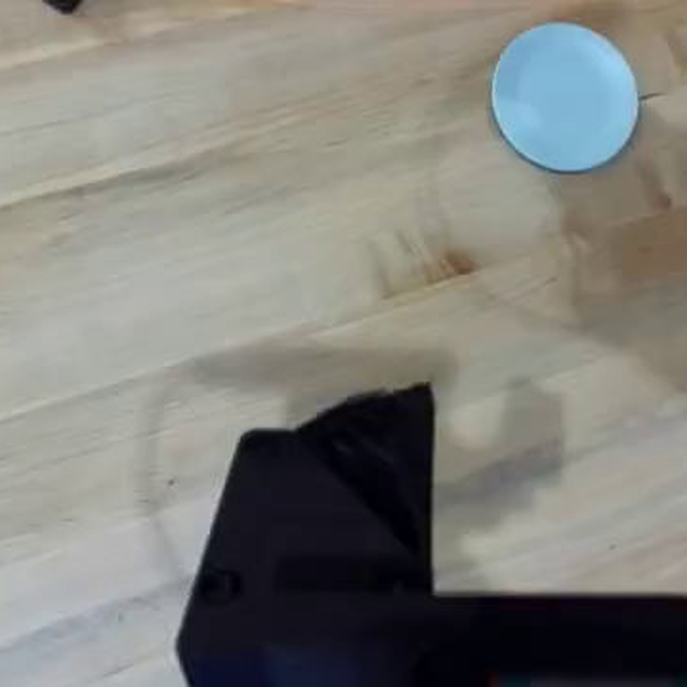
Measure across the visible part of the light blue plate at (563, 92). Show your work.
True size ≈ 11.4 cm
Edge pixels: (493, 97), (638, 97)
Apparent size = 638 - 493 = 145 px
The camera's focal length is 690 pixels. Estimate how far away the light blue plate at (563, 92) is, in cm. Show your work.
Distance from the camera = focal length · true size / apparent size = 690 · 11.4 / 145 = 54.2 cm
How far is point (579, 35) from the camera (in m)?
0.532
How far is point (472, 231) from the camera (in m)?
0.516
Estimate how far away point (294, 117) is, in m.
0.503
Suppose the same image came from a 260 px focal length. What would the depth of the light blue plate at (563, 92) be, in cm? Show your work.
Distance from the camera = focal length · true size / apparent size = 260 · 11.4 / 145 = 20.4 cm
